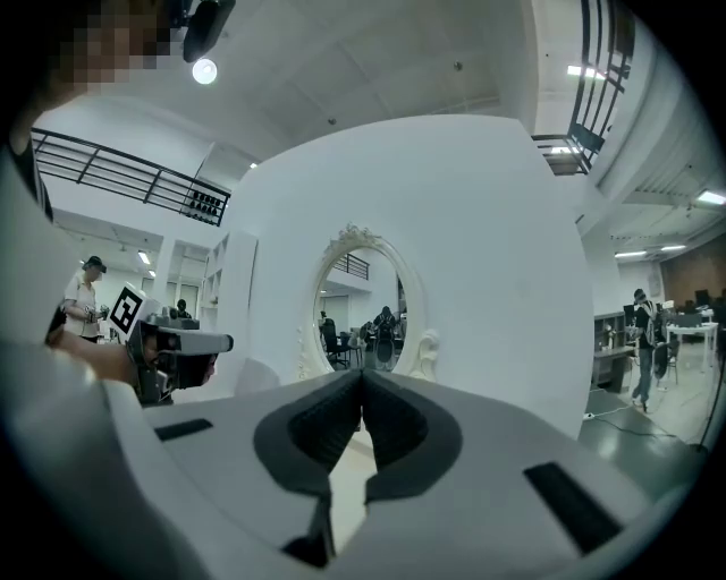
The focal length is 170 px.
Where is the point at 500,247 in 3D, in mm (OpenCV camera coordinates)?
(428, -122, 440)

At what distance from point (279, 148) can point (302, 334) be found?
5.526 metres

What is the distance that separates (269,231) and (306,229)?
514mm

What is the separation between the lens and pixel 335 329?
760 millimetres

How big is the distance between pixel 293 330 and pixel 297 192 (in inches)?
37.62

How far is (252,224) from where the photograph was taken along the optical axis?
1508 mm

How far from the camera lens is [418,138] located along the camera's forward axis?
0.648 metres

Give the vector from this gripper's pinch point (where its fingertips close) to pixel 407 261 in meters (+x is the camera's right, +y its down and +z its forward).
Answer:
(0.163, -0.142, 0.470)

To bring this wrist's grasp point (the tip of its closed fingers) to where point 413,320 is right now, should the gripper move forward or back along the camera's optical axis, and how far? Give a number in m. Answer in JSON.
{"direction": "forward", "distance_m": 0.425}

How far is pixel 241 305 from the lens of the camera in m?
1.193

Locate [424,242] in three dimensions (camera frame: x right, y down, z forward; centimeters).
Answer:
(21.8, -15.4, 57.1)

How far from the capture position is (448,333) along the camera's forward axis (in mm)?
489

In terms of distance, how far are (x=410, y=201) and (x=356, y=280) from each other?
15.41 inches

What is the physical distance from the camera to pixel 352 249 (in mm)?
724

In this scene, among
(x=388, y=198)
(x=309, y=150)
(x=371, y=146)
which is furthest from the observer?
(x=309, y=150)

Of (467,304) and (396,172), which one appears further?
(396,172)

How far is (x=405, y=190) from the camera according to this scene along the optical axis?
0.641 meters

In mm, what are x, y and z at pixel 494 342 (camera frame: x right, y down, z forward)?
(384, 164, 416)

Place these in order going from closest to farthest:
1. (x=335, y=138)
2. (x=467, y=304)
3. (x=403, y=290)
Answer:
(x=467, y=304)
(x=403, y=290)
(x=335, y=138)

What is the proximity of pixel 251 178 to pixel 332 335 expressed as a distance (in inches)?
108.47

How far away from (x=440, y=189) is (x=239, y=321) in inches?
60.55

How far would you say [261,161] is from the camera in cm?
363.4

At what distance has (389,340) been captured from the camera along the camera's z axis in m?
0.601

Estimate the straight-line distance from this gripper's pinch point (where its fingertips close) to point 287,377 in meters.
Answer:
0.976

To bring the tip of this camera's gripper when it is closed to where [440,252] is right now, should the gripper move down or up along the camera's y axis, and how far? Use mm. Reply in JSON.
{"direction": "up", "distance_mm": 170}

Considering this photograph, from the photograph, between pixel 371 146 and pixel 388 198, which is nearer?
pixel 388 198

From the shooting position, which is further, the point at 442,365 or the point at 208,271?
the point at 208,271
